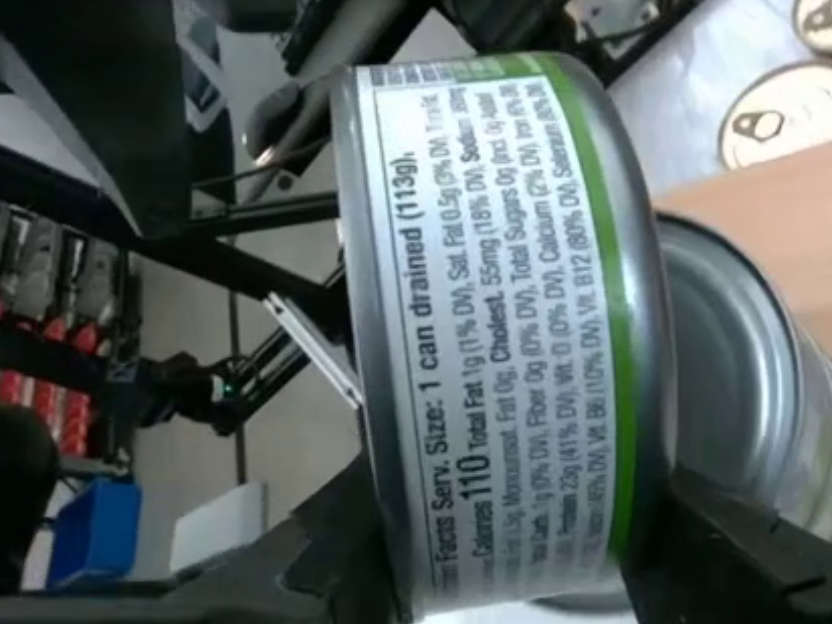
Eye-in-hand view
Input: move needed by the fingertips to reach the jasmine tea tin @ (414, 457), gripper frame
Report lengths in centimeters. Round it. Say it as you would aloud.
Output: Not in this picture.
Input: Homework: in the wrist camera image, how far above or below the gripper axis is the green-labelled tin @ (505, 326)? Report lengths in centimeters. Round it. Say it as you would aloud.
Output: Three centimetres up.
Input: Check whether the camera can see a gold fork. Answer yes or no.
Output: No.
